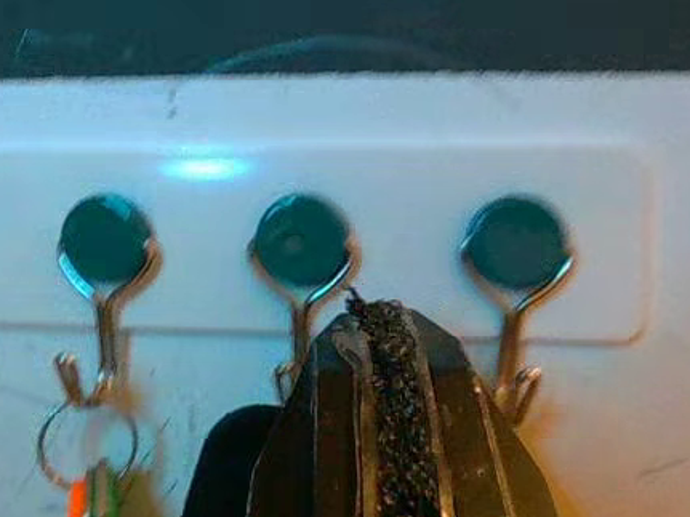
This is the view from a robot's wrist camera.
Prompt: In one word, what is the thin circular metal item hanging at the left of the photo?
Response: Ring

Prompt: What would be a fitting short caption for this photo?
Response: Gripper reaching toward wall hooks

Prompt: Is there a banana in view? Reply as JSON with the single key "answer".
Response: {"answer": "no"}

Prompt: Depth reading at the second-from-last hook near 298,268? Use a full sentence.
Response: The camera is separated from the second-from-last hook near 298,268 by 13.4 cm.

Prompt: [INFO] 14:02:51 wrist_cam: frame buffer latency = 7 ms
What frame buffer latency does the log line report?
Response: 7 ms

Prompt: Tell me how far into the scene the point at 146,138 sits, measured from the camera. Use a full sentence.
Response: In this image, the depth of the point at 146,138 is roughly 14.0 cm.

